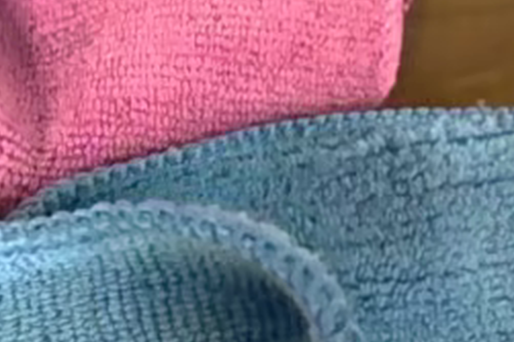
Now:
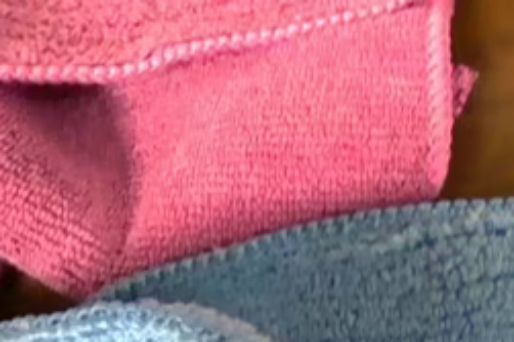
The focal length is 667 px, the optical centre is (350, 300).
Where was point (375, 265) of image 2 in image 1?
[335, 170]
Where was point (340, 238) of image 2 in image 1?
[300, 142]
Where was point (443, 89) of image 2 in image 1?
out of view
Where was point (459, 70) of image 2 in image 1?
out of view
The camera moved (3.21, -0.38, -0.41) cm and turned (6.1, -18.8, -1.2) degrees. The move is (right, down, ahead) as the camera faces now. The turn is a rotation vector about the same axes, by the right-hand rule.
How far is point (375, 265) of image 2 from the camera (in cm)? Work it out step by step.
In image 1: (335, 170)
Lens distortion: small
Corrected for the turn = (335, 170) rotated by (-6.1, 18.8, 1.2) degrees = (561, 241)
Disparity in x = 561 − 375 = 186 px
Pixels from centre = 561 − 350 = 211 px
Depth = (focal length × move right − pixels from centre × move ahead) ÷ disparity = (667 × 3.21 − 211 × (-0.41)) ÷ 186 = (2141.07 − (-86.51)) ÷ 186 = 2227.58 ÷ 186 = 12.0 cm
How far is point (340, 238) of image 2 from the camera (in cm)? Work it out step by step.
In image 1: (300, 142)
Lens distortion: small
Corrected for the turn = (300, 142) rotated by (-6.1, 18.8, 1.2) degrees = (524, 214)
Disparity in x = 524 − 340 = 184 px
Pixels from centre = 524 − 350 = 174 px
Depth = (focal length × move right − pixels from centre × move ahead) ÷ disparity = (667 × 3.21 − 174 × (-0.41)) ÷ 184 = (2141.07 − (-71.34)) ÷ 184 = 2212.41 ÷ 184 = 12.0 cm
